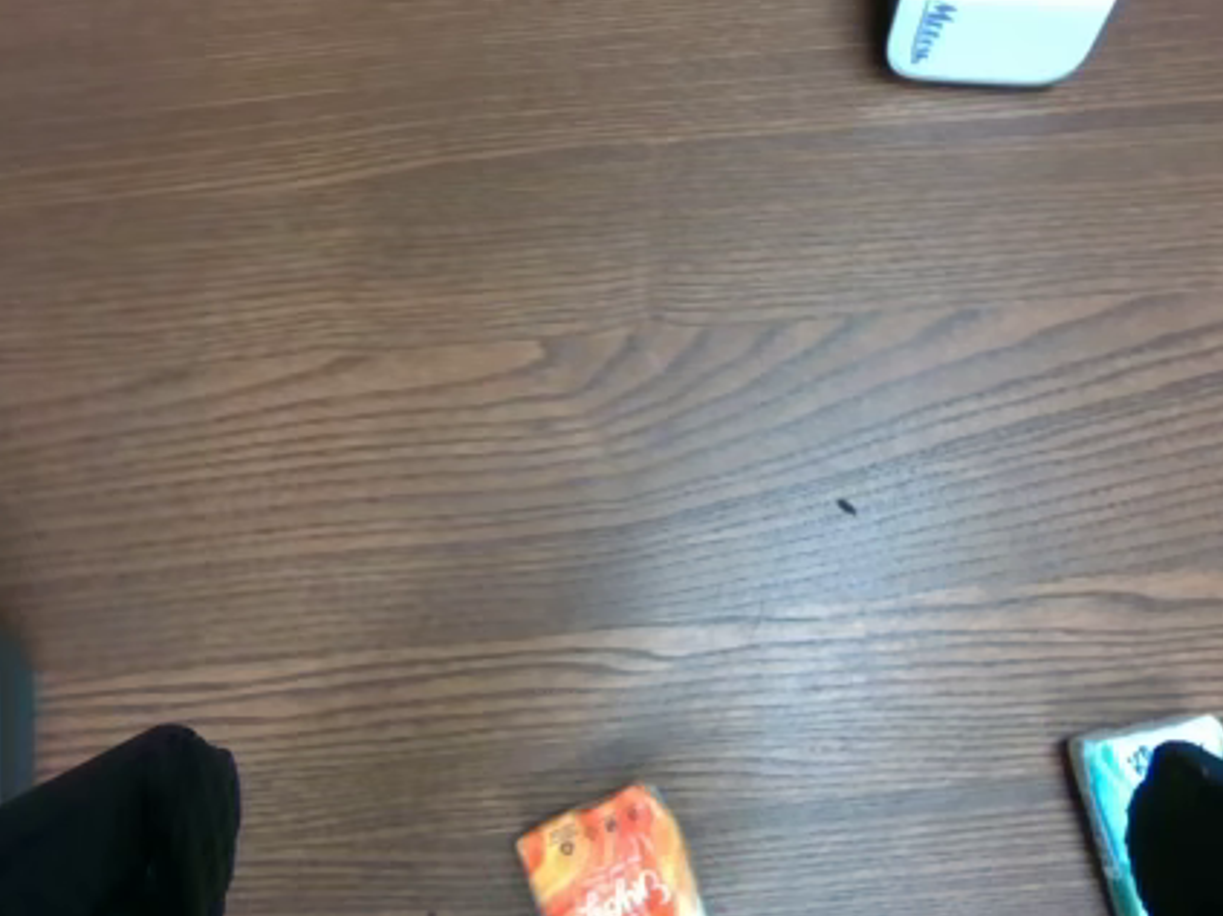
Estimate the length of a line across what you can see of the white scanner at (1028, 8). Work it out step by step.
Real size ≈ 8.8 cm
Edge pixels: (894, 8), (1111, 8)
Apparent size = 1111 − 894 = 217 px
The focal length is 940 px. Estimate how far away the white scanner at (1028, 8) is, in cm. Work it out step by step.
Distance from the camera = focal length × real size ÷ apparent size = 940 × 8.8 ÷ 217 = 38.1 cm
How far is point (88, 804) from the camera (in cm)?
7.6
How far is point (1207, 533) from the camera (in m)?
0.384
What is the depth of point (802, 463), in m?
0.386
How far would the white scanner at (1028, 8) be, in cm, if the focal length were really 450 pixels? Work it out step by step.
Distance from the camera = focal length × real size ÷ apparent size = 450 × 8.8 ÷ 217 = 18.2 cm
